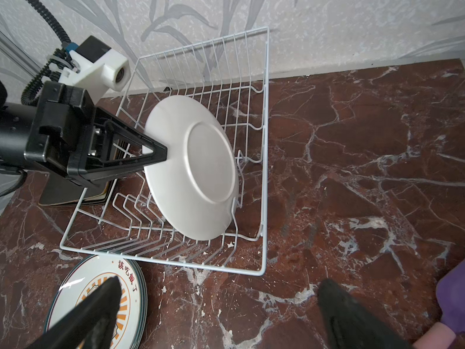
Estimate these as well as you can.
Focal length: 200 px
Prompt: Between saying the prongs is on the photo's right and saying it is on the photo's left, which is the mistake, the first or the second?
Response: the first

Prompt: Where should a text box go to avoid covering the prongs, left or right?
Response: right

